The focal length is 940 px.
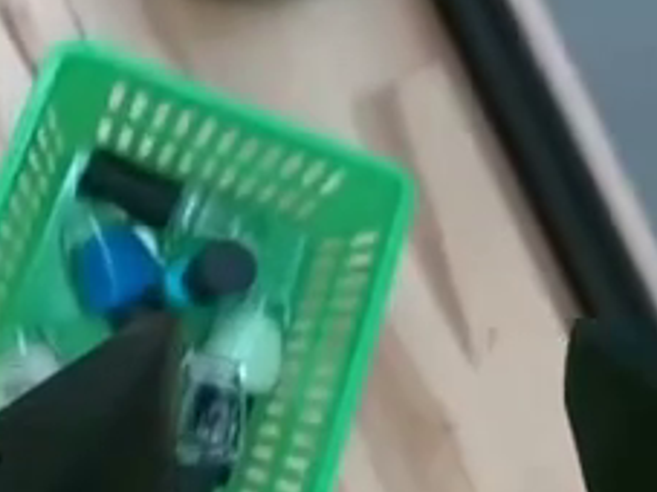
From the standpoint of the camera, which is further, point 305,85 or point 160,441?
point 305,85

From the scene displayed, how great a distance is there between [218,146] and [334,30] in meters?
0.08

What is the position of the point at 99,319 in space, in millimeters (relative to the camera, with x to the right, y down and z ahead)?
(-73, 23, 297)

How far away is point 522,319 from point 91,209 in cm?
16.1

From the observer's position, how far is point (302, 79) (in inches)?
13.21

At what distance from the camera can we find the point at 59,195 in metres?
0.30

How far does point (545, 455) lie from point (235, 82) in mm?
174

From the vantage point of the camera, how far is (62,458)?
70mm

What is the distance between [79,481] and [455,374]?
0.911ft

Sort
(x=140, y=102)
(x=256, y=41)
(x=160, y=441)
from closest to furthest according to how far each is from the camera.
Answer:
(x=160, y=441), (x=140, y=102), (x=256, y=41)

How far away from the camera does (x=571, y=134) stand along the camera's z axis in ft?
1.15

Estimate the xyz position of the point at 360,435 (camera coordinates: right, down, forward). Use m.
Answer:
(0.010, 0.065, 0.327)

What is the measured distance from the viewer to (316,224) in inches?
12.42

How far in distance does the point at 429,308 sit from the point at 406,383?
0.092 feet

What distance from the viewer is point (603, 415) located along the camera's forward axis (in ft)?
0.32

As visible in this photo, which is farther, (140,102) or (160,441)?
(140,102)

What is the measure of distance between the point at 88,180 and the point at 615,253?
0.625 ft

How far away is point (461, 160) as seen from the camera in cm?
35.2

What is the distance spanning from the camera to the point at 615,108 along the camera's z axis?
143.1cm

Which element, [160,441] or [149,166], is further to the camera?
[149,166]

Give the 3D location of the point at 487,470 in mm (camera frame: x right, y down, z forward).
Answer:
(56, 79, 339)

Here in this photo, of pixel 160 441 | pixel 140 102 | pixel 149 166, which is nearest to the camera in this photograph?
pixel 160 441

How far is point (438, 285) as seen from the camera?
0.34 meters
